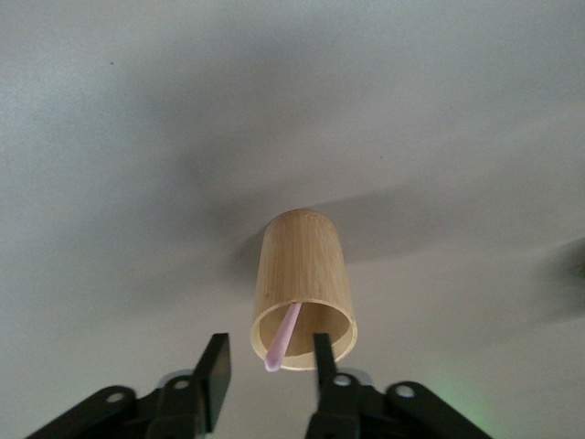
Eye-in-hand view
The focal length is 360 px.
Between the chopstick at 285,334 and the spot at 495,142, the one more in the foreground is the chopstick at 285,334.
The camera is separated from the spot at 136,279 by forty-one centimetres.
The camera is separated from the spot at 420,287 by forty-one centimetres.
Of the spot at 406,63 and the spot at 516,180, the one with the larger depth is the spot at 516,180.
